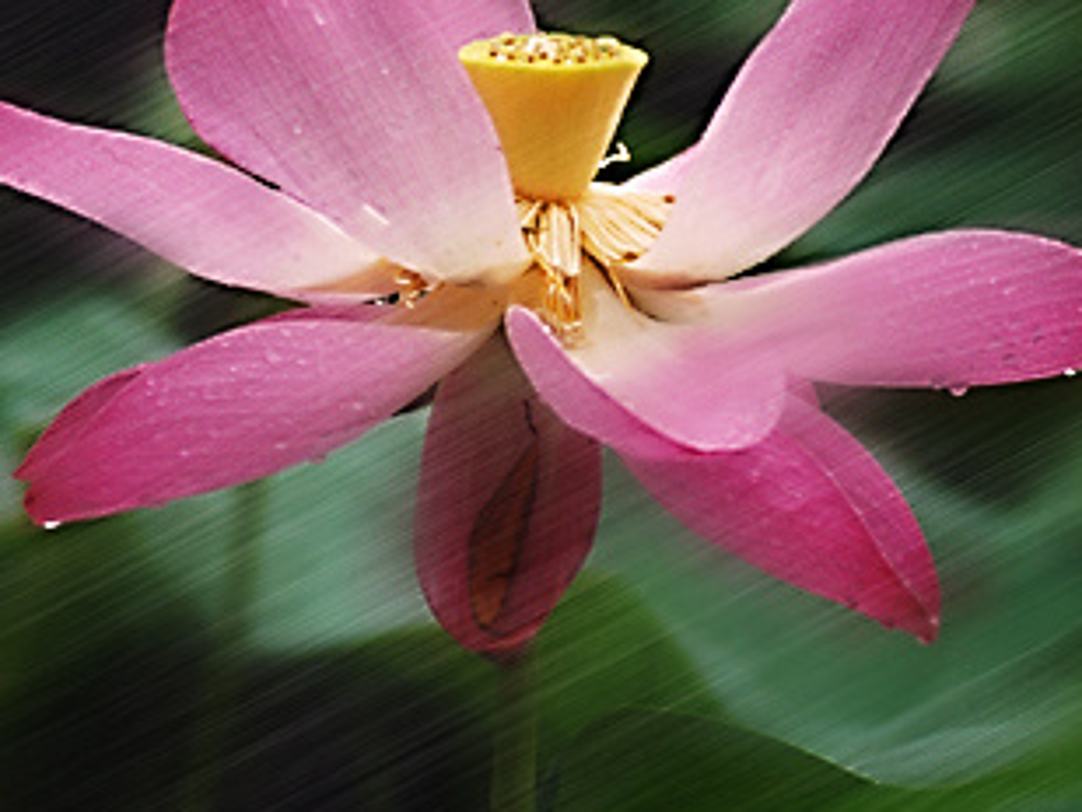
Q1. Can I get the width of the yellow seed pod (cm)?
A1. 2.8

